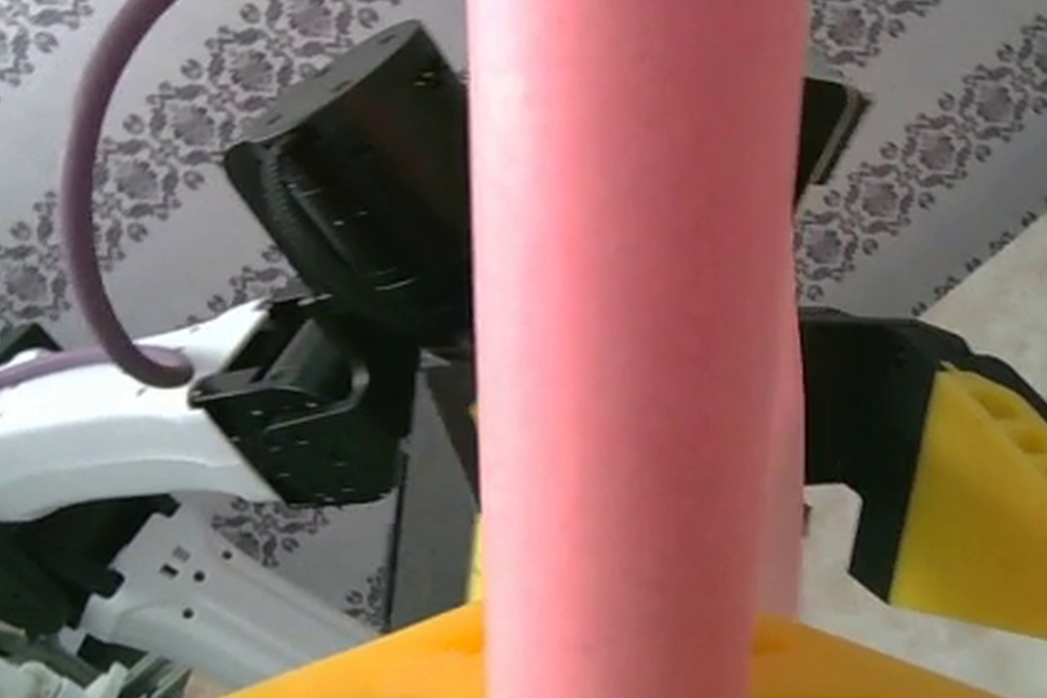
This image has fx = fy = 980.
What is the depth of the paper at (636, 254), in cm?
4.9
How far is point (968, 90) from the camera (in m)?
0.782
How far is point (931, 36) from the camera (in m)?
0.766
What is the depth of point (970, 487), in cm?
19.6
